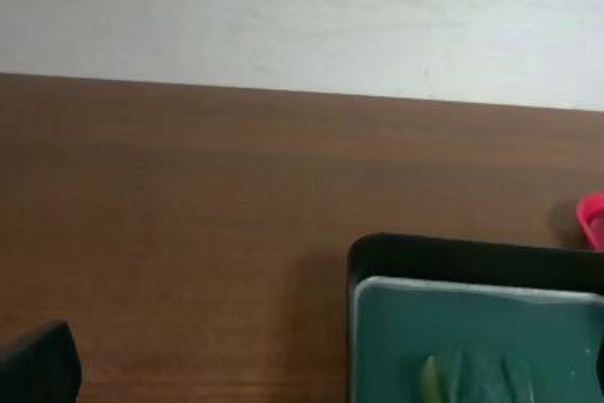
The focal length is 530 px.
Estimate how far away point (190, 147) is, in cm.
49.1
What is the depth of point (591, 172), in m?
0.517
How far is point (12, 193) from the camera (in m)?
0.407
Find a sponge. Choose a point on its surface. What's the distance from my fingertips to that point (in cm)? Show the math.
Where the fingertips would meet: pixel (336, 347), depth ≈ 9.5 cm
Sponge: pixel (482, 395), depth ≈ 27.3 cm
Ahead = object depth - fingertip depth = 27.3 - 9.5 = 17.8 cm
Right of the fingertips ≈ 7.4 cm
Down from the fingertips ≈ 8.8 cm
Straight-line distance = √(ahead² + right² + down²) = √(17.8² + 7.4² + 8.8²) = 21.2 cm
